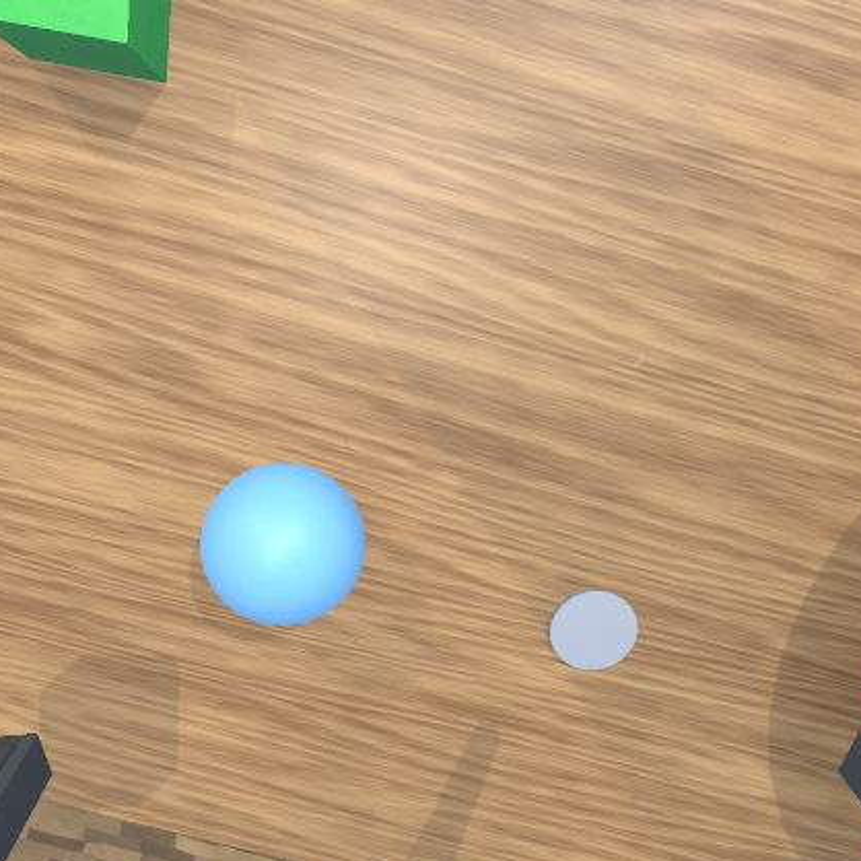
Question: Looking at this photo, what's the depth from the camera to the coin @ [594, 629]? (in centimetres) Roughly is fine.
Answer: 17 centimetres.

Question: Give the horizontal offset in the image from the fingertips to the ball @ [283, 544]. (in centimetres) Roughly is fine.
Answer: Left 3 centimetres.

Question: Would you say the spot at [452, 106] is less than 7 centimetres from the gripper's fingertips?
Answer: Nope.

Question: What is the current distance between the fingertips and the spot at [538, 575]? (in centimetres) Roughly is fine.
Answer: 10 centimetres.

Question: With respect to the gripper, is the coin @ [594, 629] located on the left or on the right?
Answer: Right.

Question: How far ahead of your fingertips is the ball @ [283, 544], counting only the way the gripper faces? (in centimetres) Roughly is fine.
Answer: 5 centimetres.

